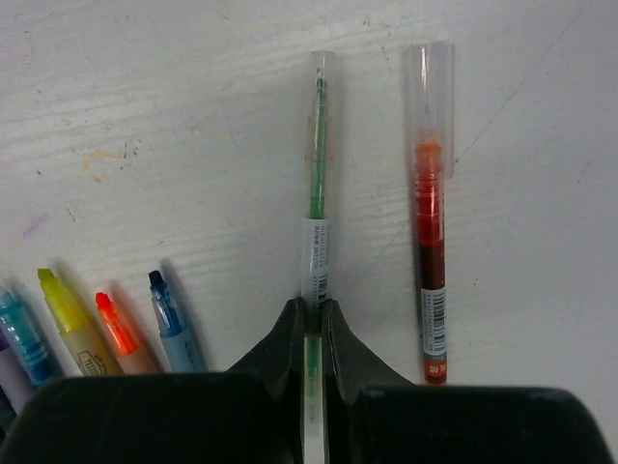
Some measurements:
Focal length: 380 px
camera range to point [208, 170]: 133 mm
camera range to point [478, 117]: 129 mm
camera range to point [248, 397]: 39 mm
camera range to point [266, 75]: 123 mm
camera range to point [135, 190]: 135 mm
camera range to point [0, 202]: 135 mm
